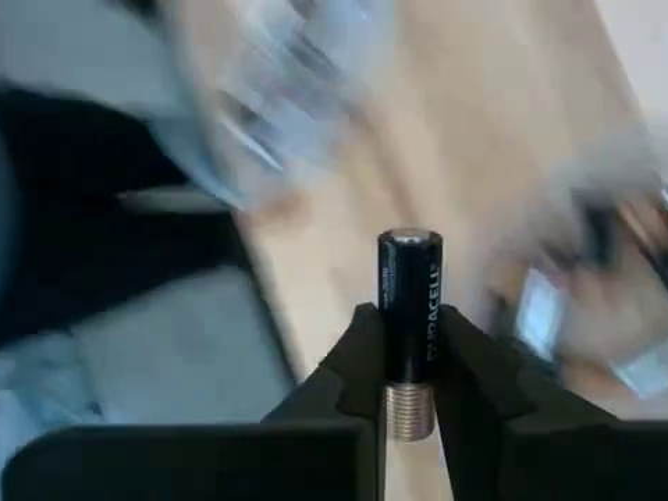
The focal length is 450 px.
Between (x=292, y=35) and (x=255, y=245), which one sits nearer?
(x=292, y=35)

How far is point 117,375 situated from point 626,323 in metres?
1.967

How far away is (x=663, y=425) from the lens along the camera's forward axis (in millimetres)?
34

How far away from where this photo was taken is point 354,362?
7.4 cm

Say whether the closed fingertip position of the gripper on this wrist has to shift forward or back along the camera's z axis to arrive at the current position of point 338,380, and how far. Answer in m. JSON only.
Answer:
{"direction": "back", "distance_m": 0.040}

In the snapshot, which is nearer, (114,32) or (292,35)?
(292,35)

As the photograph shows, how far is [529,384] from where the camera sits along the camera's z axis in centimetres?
6.5

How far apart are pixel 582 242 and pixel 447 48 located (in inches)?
4.29

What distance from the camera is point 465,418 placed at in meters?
0.076

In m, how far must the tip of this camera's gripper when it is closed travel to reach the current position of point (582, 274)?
0.119

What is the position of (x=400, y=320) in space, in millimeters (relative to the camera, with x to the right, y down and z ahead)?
(14, 14, 91)

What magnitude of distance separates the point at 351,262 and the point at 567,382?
4.97 inches

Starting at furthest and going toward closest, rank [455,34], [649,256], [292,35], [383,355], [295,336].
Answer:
[295,336], [292,35], [455,34], [649,256], [383,355]

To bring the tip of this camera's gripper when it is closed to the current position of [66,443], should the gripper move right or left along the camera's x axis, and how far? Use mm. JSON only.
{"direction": "left", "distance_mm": 39}

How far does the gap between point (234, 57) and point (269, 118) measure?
0.153 ft

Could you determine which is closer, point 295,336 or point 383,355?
point 383,355

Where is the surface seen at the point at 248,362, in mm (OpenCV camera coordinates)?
(-285, 377, 1545)

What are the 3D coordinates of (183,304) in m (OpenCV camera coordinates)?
(-0.533, 0.191, 1.648)

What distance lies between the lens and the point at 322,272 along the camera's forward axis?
0.273 meters

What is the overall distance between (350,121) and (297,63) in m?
0.045

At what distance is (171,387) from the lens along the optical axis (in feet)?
5.694

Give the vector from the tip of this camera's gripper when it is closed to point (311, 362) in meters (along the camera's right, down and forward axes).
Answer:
(-0.033, 0.052, 0.182)

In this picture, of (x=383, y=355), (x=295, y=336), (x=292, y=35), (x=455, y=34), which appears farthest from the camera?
(x=295, y=336)

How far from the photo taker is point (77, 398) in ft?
5.490

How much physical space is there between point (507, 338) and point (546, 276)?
3.7 centimetres

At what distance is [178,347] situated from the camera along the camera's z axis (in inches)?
66.51

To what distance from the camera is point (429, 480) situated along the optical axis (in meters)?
0.251
